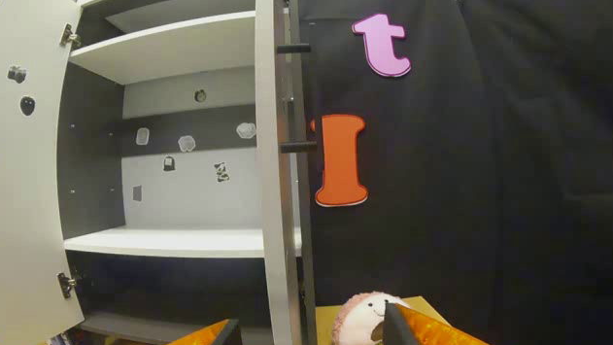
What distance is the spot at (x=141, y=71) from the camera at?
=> ~67.3 centimeters
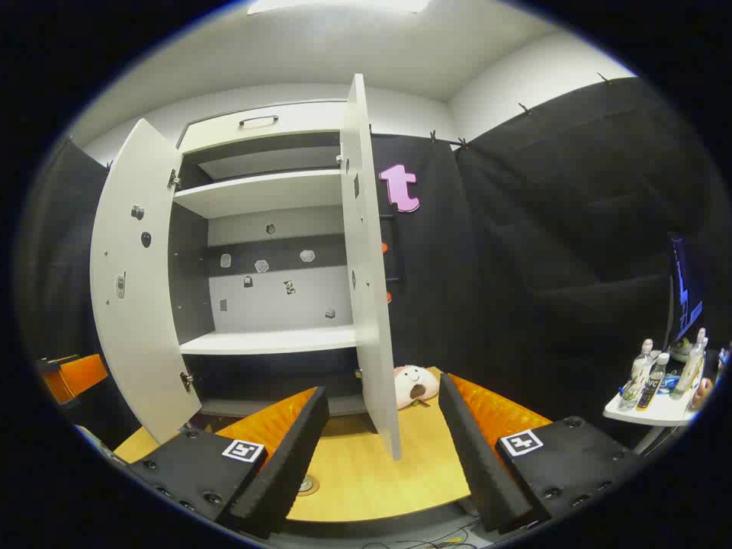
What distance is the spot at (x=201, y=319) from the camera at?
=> ~63.7 centimeters
